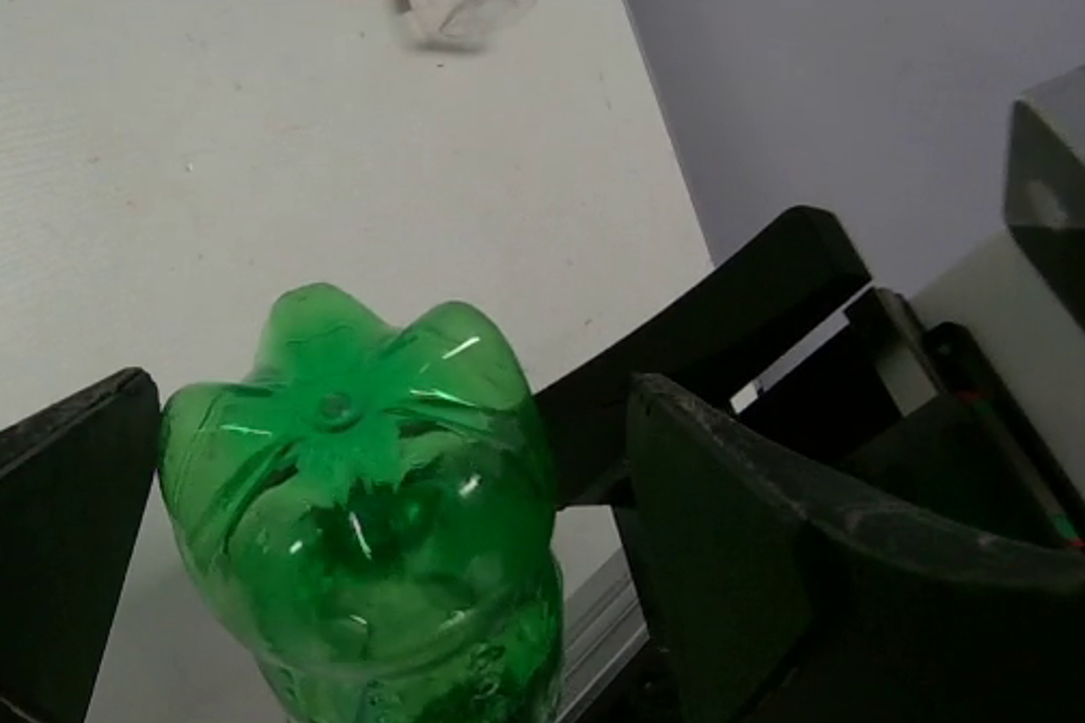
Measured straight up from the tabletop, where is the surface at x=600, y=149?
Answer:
It's 0.0 inches up.
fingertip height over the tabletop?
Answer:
I'd estimate 8.3 inches.
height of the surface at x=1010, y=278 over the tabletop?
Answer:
Its height is 11.0 inches.
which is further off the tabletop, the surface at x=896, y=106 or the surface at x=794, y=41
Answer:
The surface at x=896, y=106 is higher.
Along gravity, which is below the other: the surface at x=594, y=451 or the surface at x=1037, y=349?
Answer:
It's the surface at x=594, y=451.
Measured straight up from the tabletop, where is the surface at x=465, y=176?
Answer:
It's 0.0 inches up.
